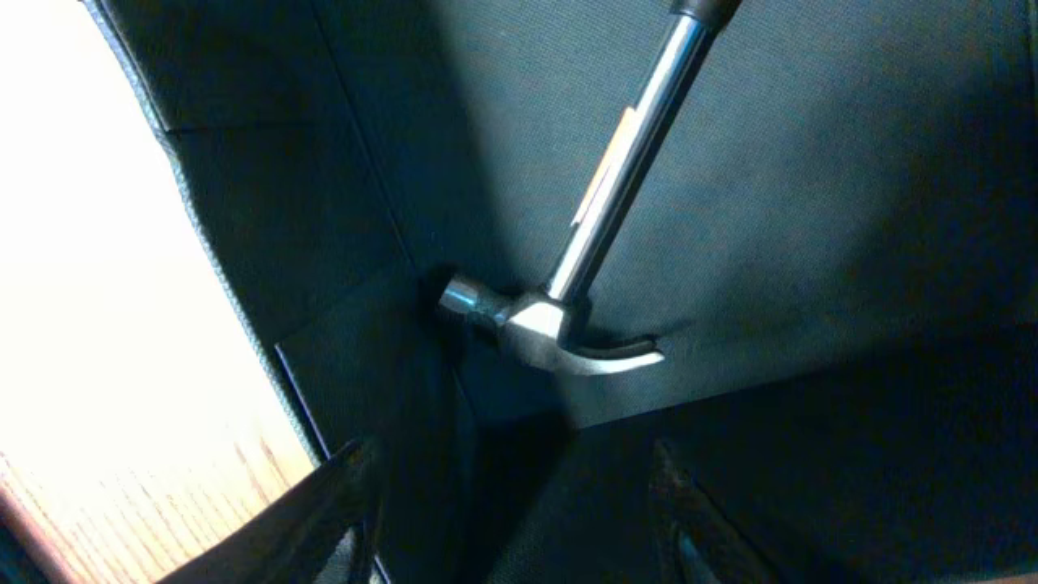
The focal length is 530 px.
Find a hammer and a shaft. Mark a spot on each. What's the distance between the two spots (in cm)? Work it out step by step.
Hammer: pixel (536, 322), depth ~ 16.2 cm
Shaft: pixel (643, 128), depth ~ 14.8 cm
Offset across the image ~ 6.3 cm
Depth offset = 16.2 - 14.8 = 1.4 cm
Total distance = sqrt(offset across the image**2 + depth offset**2) = sqrt(6.3**2 + 1.4**2) = 6.5 cm
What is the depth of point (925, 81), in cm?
14.0
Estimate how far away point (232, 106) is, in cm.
10.2
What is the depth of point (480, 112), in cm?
15.1
